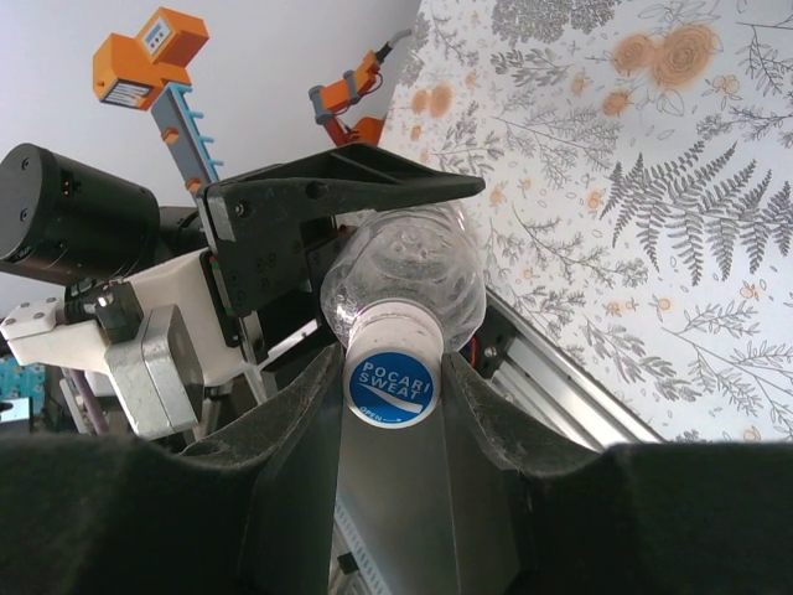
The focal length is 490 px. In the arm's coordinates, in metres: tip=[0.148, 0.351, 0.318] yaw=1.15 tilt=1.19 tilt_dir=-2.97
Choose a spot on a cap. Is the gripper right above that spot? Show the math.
Cap: pixel (392, 366)
Going straight down, the gripper lands at: (393, 358)
Gap right in the picture ≈ 0.009 m
Gap up in the picture ≈ -0.001 m
Picture right, in the arm's axes = (cos(yaw), sin(yaw)) = (cos(1.15), sin(1.15)) = (0.408, 0.913)
Picture up, in the arm's axes = (-sin(yaw), cos(yaw)) = (-0.913, 0.408)
Move = gap right × picture right + gap up × picture up = 0.009 × (0.408, 0.913) + (-0.001) × (-0.913, 0.408) = (0.005, 0.008) m
New position = tip + move = (0.148, 0.351) + (0.005, 0.008) = (0.153, 0.359) m
Length of the move = √(0.005² + 0.008²) = 0.009 m
Lined up (within 0.02 m)? 0.009 < 0.02, so yes
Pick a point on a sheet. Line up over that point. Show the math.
Sheet: pixel (623, 127)
Going straight down, the gripper lands at: (393, 358)
Gap right in the picture ≈ -0.098 m, after correcting for the viewing angle (in raw pixels, the point is right of the landing spot)
Gap up in the picture ≈ 0.163 m
Picture right, in the arm's axes = (cos(yaw), sin(yaw)) = (cos(1.15), sin(1.15)) = (0.408, 0.913)
Picture up, in the arm's axes = (-sin(yaw), cos(yaw)) = (-0.913, 0.408)
Move = gap right × picture right + gap up × picture up = -0.098 × (0.408, 0.913) + 0.163 × (-0.913, 0.408) = (-0.189, -0.023) m
New position = tip + move = (0.148, 0.351) + (-0.189, -0.023) = (-0.041, 0.328) m
Length of the move = √((-0.189)² + (-0.023)²) = 0.190 m
Already lined up (within 0.02 m)? 0.190 ≥ 0.02, so no
